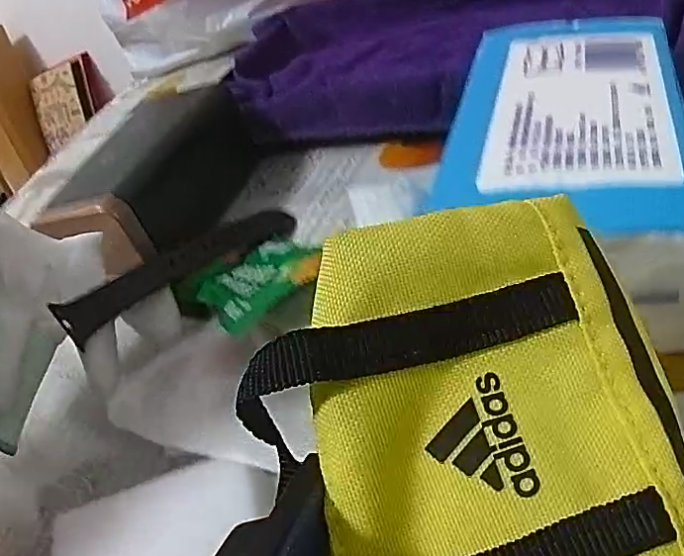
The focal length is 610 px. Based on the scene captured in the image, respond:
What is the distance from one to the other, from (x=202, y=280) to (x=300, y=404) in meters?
0.13

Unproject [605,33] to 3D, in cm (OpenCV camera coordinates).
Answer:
(11.0, -11.1, 23.5)

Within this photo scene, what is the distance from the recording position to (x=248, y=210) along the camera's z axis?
346mm

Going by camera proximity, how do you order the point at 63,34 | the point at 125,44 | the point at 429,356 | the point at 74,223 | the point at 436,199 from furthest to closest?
the point at 63,34
the point at 125,44
the point at 74,223
the point at 436,199
the point at 429,356

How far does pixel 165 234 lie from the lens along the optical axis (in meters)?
0.30

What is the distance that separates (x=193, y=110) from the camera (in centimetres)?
32.8

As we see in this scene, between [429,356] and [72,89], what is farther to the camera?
[72,89]

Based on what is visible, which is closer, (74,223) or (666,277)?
(666,277)

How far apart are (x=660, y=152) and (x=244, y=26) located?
1.619 ft

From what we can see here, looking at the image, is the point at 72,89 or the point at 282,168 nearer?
the point at 282,168

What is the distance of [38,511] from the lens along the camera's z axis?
0.23 metres

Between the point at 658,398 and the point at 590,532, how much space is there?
2.9 cm

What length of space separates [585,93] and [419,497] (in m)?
0.17

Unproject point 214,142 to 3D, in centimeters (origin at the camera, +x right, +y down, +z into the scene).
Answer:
(-7.5, -7.5, 33.8)

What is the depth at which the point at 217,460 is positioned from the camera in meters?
0.20

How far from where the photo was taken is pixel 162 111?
0.34 m

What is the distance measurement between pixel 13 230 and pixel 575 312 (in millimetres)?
237

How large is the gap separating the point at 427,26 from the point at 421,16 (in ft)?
0.06

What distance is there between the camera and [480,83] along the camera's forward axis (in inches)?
9.26

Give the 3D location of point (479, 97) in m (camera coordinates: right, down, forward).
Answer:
(0.051, -0.071, 0.227)

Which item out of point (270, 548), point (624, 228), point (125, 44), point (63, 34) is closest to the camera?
point (270, 548)

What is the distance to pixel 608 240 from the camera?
0.15 meters

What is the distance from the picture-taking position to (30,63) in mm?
978
